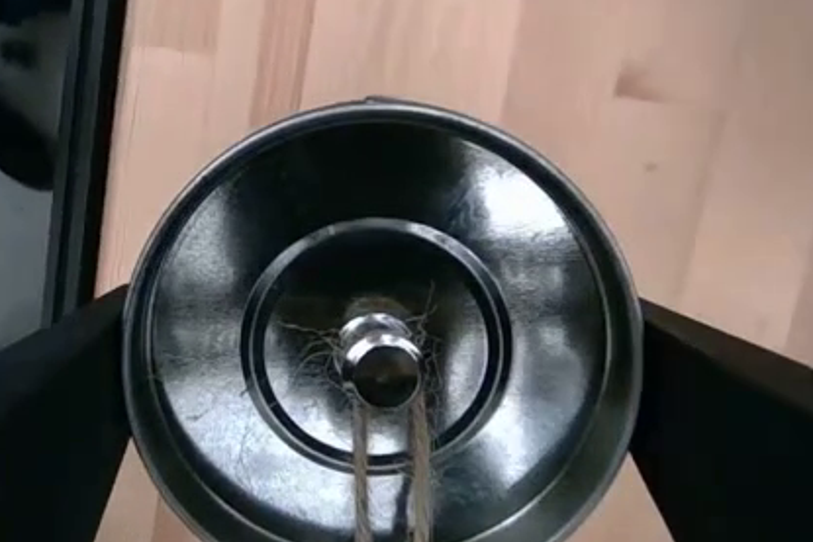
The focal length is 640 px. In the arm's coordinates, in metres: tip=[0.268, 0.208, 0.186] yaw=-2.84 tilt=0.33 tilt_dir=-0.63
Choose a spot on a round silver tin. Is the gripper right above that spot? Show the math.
Round silver tin: pixel (377, 251)
Spot straight below the gripper: (379, 316)
Gap right in the picture: about 0.000 m
Gap up in the picture: about 0.015 m
Picture right, in the arm's axes = (cos(yaw), sin(yaw)) = (cos(-2.84), sin(-2.84)) = (-0.955, -0.297)
Picture up, in the arm's axes = (-sin(yaw), cos(yaw)) = (0.297, -0.955)
Move = gap right * picture right + gap up * picture up = 0.000 * (-0.955, -0.297) + 0.015 * (0.297, -0.955) = (0.004, -0.014) m
New position = tip + move = (0.268, 0.208) + (0.004, -0.014) = (0.272, 0.194) m
Length of the move = sqrt(0.004^2 + (-0.014)^2) = 0.015 m
Lined up (within 0.02 m)? 0.015 < 0.02, so yes
